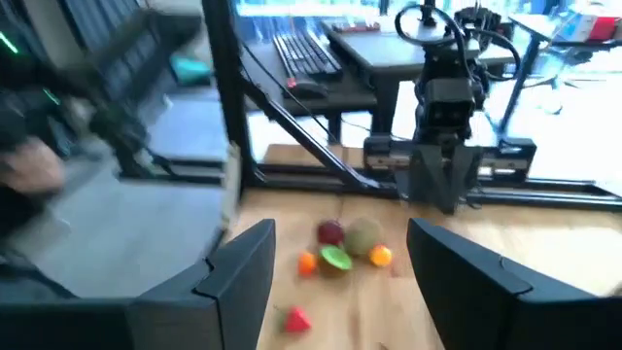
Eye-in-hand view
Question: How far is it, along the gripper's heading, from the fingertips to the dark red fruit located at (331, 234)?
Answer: Something like 33.6 centimeters.

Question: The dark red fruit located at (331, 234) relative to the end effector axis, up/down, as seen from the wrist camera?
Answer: 20.7 centimeters down relative to the gripper axis.

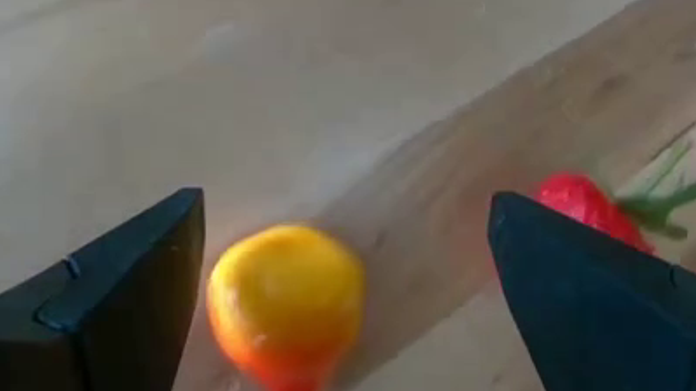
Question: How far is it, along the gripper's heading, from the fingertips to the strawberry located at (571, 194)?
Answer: Something like 2.6 centimeters.

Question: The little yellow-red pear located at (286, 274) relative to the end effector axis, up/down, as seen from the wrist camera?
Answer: 1.3 centimeters down relative to the gripper axis.

